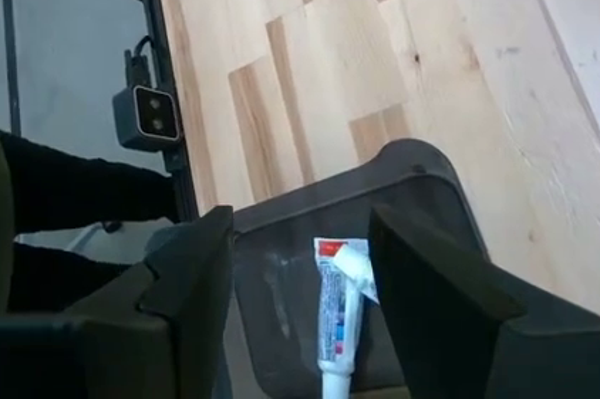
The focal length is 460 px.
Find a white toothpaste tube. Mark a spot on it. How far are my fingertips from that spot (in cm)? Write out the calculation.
Where the fingertips would meet: at (302, 224), depth ≈ 10.9 cm
White toothpaste tube: at (340, 294), depth ≈ 29.0 cm
Ahead = object depth - fingertip depth = 29.0 - 10.9 = 18.1 cm
Right of the fingertips ≈ 4.1 cm
Down from the fingertips ≈ 7.5 cm
Total distance = √(ahead² + right² + down²) = √(18.1² + 4.1² + 7.5²) = 20.0 cm
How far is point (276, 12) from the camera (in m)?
0.368
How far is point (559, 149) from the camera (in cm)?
25.7
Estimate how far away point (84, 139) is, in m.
1.803
